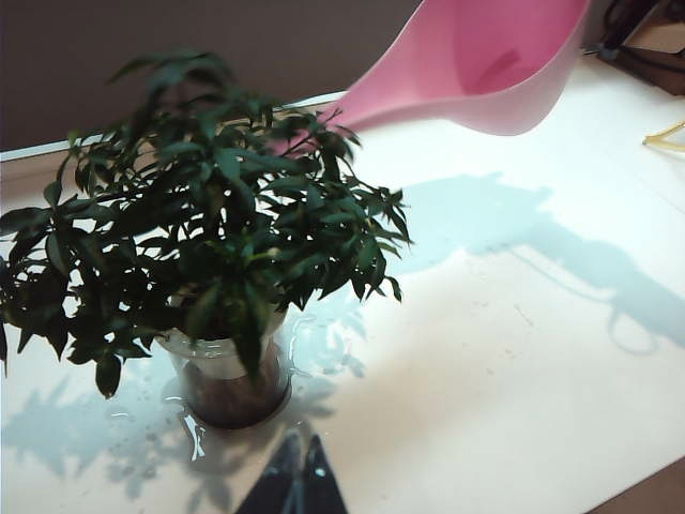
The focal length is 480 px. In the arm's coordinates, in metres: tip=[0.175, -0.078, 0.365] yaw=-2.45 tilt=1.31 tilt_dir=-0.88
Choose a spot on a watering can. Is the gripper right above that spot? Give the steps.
Watering can: pixel (471, 64)
Where the gripper would land: below the image
Gap right in the image ≈ 0.110 m
Gap up in the image ≈ 0.391 m
Image right, in the arm's axes = (cos(yaw), sin(yaw)) = (cos(-2.45), sin(-2.45)) = (-0.770, -0.638)
Image up, in the arm's axes = (-sin(yaw), cos(yaw)) = (0.638, -0.770)
Move = gap right × image right + gap up × image up = 0.110 × (-0.770, -0.638) + 0.391 × (0.638, -0.770) = (0.165, -0.371) m
Goal = tip + move = (0.175, -0.078) + (0.165, -0.371) = (0.340, -0.449) m
Length of the move = √(0.165² + (-0.371)²) = 0.406 m
Lined up (within 0.02 m)? 0.406 ≥ 0.02, so no
